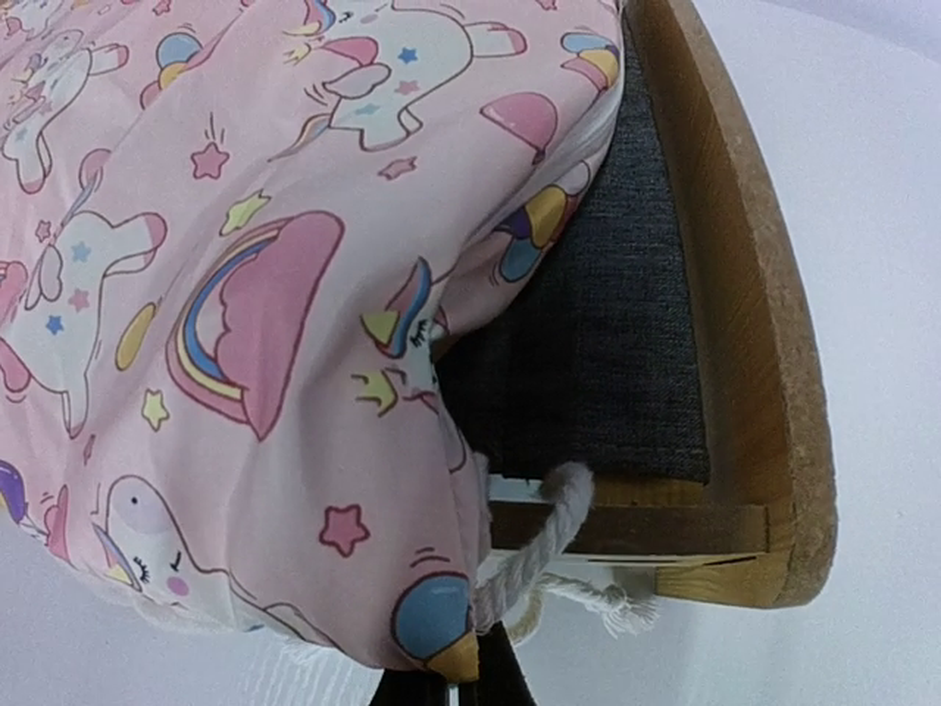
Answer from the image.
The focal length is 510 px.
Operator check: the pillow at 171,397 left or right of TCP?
Left.

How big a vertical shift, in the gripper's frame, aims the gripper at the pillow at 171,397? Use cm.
Up: 4cm.

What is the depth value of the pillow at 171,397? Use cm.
9cm.

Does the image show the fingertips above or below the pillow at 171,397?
Below.

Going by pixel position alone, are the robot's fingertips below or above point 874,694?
Above.

